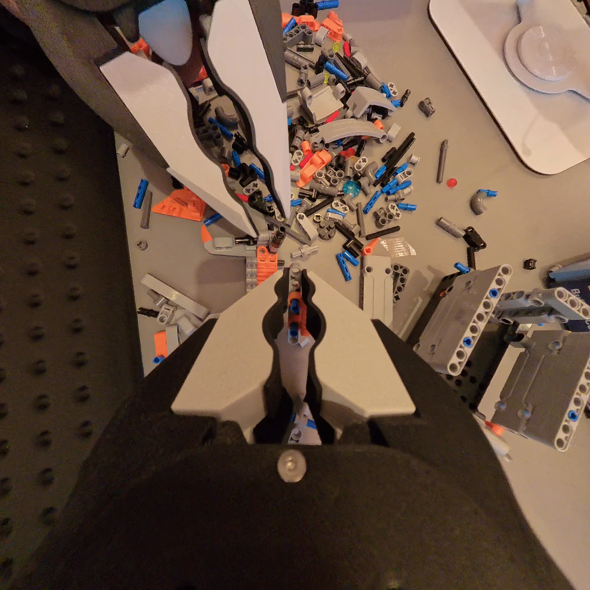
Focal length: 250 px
So how far away from us is the white board at column 510, row 80 in this picture?
Answer:
0.250m
please estimate depth for pixel column 576, row 159
Answer:
0.243m
From where the camera sits, does pixel column 357, row 253 lie nearer than pixel column 469, row 348? (Y/N)
Answer:
N
